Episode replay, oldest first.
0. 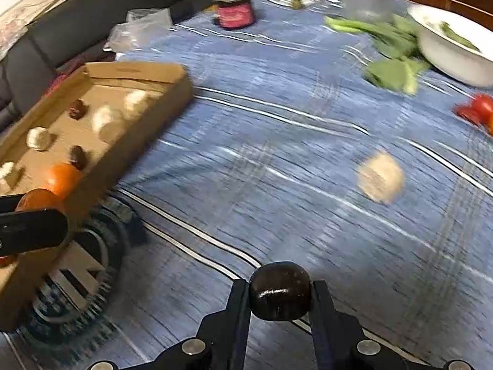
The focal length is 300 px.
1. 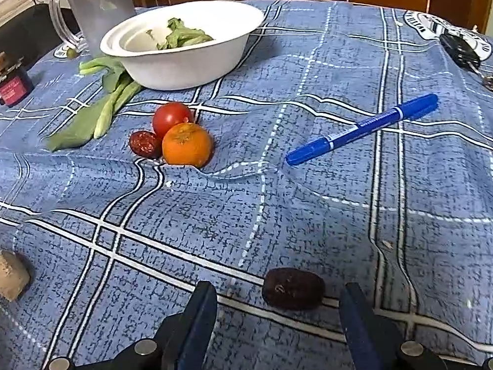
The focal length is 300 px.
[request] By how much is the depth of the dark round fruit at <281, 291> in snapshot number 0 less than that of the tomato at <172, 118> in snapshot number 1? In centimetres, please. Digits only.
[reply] 8.2
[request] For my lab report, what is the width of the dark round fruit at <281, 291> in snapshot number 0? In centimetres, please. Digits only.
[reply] 2.4
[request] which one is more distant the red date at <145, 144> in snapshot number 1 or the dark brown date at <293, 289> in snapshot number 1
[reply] red date
